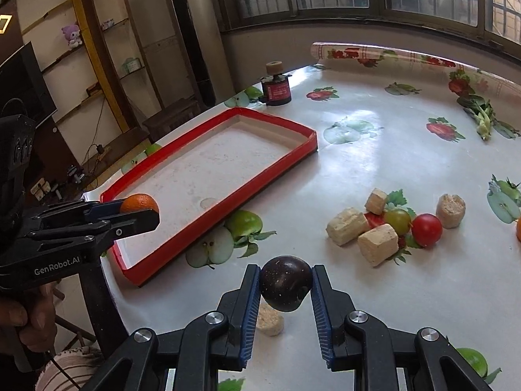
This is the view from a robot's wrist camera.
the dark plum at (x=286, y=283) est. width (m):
0.025
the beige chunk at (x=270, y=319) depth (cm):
16.4
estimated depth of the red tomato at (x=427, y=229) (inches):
7.7
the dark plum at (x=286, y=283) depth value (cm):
10.9
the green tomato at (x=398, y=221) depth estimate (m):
0.212
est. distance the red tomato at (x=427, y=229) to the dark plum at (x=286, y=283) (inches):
6.3
